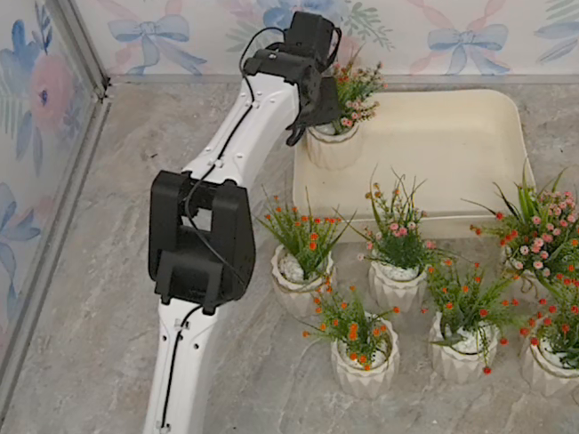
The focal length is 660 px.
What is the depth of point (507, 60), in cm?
124.5
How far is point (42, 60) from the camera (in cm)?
109.1
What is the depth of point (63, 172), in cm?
116.5
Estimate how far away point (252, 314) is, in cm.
94.6
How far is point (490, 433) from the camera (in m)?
0.85
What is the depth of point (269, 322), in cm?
93.8
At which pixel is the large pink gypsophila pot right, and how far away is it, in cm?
(545, 236), 85.1 cm
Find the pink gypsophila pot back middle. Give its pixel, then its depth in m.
(396, 247), 0.884 m
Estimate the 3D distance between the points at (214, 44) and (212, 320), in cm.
67.6
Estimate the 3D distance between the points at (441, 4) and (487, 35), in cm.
11.3
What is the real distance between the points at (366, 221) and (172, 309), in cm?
31.4
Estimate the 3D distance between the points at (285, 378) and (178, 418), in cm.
24.8
